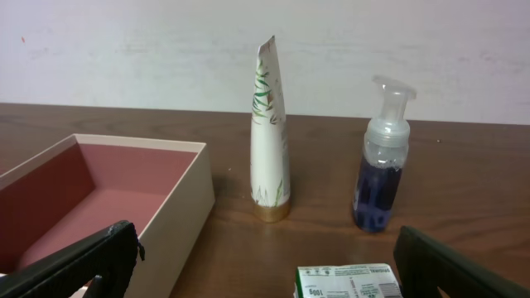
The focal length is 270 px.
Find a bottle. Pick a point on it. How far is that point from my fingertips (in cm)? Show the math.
Where the fingertips would meet: at (262, 246), depth ≈ 9.5 cm
Bottle: at (385, 148), depth ≈ 26.4 cm
Forward = object depth − fingertip depth = 26.4 − 9.5 = 16.9 cm
Right of the fingertips ≈ 12.1 cm
Down from the fingertips ≈ -3.4 cm
Straight-line distance = √(forward² + right² + down²) = √(16.9² + 12.1² + (-3.4)²) = 21.1 cm
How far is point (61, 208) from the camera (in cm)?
34.2
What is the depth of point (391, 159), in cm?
26.6
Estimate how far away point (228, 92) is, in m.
0.61
